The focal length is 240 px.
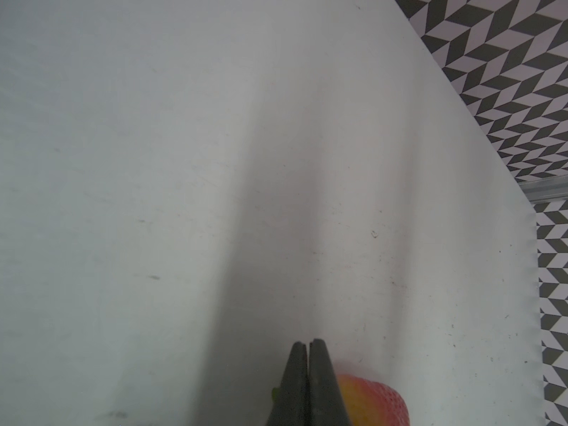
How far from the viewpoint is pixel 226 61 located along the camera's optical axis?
105 millimetres

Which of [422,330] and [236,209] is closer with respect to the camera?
[236,209]

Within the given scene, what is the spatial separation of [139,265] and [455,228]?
0.276 metres

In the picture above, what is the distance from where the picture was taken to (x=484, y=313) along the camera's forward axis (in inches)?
10.44

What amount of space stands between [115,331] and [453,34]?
1.337 ft

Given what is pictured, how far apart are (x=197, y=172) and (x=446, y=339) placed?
23.4cm

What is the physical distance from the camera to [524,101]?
14.22 inches

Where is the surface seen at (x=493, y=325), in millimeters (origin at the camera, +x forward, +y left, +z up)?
(278, -243, -122)

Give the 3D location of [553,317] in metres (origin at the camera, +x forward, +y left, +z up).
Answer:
(0.447, -0.502, -0.183)

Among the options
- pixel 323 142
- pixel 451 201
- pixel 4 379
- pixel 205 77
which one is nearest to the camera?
pixel 4 379

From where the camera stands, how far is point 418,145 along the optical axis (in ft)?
0.704

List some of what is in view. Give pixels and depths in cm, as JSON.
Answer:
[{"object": "table", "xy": [120, 184], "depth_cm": 7.5}]

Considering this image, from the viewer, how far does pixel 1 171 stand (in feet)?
0.197

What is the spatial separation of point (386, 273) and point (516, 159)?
1.729 feet

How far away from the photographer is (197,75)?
0.315ft

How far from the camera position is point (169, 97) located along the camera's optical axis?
0.289 ft

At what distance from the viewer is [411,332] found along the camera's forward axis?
0.558 ft

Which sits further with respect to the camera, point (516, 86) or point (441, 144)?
point (516, 86)
